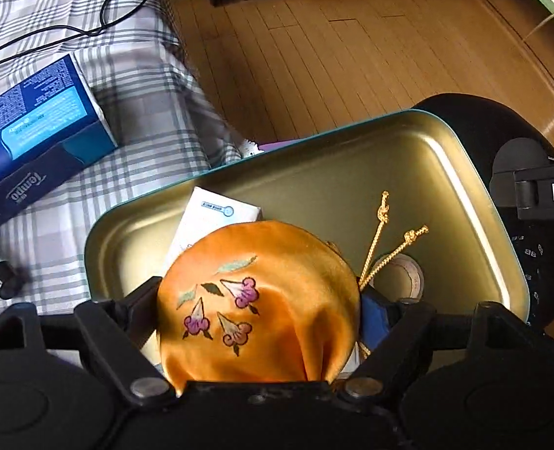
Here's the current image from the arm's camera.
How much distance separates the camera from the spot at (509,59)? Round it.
roughly 96 centimeters
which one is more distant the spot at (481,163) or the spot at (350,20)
the spot at (350,20)
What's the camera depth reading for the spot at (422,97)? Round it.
roughly 85 centimeters
